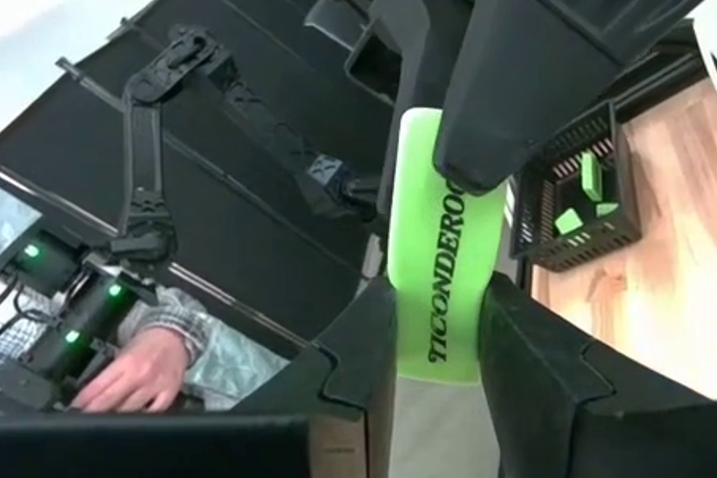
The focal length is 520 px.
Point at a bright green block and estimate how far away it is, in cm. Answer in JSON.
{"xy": [447, 220], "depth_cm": 9.5}
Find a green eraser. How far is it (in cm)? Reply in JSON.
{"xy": [591, 163], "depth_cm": 50.9}
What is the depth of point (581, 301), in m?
0.441
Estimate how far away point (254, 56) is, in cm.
298.8
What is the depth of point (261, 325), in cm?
228.5
